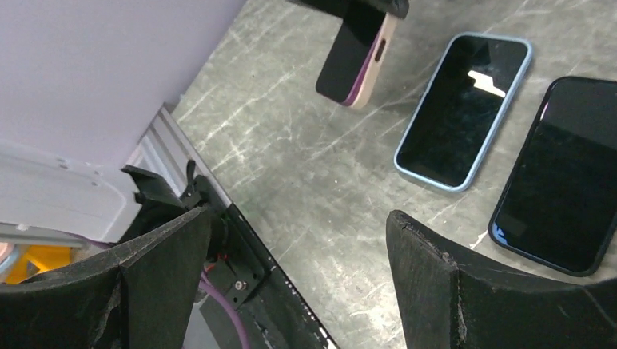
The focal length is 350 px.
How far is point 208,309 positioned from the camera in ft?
1.461

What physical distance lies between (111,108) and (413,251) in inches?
24.20

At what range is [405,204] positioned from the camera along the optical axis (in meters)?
0.340

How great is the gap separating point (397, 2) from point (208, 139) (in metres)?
0.361

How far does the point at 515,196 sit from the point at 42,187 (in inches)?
14.89

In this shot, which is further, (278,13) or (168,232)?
(278,13)

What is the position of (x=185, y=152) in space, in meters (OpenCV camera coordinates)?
(-0.198, -0.035, 0.558)

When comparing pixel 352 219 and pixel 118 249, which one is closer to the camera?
pixel 118 249

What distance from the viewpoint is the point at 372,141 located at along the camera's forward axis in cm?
37.7

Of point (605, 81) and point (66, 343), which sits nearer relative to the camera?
point (66, 343)

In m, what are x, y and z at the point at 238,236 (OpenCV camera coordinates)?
(-0.088, 0.078, 0.438)

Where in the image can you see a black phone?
[570,175]

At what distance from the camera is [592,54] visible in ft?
0.929

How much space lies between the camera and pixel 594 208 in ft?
0.823

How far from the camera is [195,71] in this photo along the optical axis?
628mm

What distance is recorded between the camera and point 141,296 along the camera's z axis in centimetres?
9.0

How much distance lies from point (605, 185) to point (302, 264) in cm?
28.0

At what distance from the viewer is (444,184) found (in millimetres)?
313
